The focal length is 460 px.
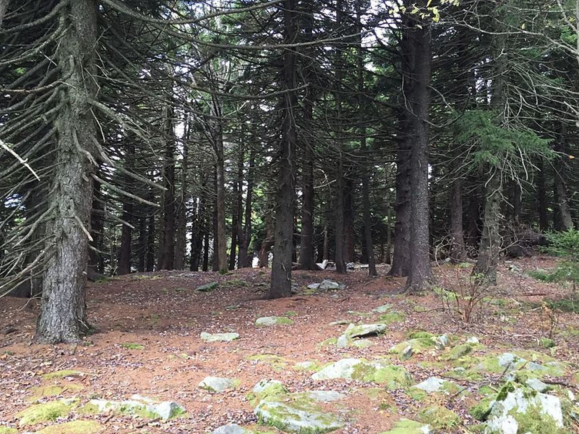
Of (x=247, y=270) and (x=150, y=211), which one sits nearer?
(x=247, y=270)

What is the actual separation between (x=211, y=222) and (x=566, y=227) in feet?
60.7

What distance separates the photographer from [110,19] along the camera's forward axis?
342 inches

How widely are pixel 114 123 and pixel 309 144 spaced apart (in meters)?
5.02

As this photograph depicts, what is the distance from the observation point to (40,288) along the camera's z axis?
1113cm

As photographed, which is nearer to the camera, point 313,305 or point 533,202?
point 313,305

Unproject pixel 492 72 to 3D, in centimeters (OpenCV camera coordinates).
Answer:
(525, -372, 1170)

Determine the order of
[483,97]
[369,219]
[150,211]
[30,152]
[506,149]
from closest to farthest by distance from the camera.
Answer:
[30,152], [506,149], [483,97], [369,219], [150,211]

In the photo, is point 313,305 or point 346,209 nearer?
point 313,305

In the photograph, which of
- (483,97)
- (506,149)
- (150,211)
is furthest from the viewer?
(150,211)

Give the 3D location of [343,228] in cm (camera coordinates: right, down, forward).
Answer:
(210, 45, 1764)

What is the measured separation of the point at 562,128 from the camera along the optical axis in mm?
18012

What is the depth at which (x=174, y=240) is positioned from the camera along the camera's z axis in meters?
23.3

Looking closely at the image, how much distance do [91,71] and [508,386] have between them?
24.6ft

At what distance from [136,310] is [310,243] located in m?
8.99

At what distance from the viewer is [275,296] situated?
12.0 m

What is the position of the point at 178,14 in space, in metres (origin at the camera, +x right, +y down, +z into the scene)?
(-1.83, -3.34, 7.69)

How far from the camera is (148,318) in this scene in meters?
9.82

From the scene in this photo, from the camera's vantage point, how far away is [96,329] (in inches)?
314

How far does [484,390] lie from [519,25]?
687 cm

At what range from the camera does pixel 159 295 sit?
1290 cm

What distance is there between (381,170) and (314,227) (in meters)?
10.4

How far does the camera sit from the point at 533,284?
39.6 feet
